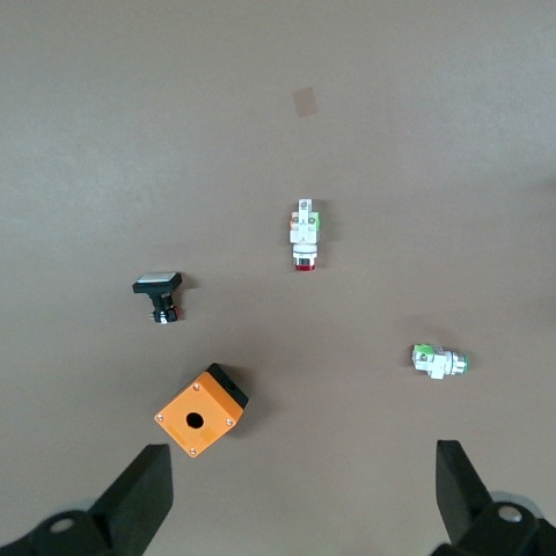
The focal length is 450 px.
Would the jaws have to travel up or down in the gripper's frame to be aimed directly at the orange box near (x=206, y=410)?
down
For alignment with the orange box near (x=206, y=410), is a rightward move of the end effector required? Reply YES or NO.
NO
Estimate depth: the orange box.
around 539 millimeters
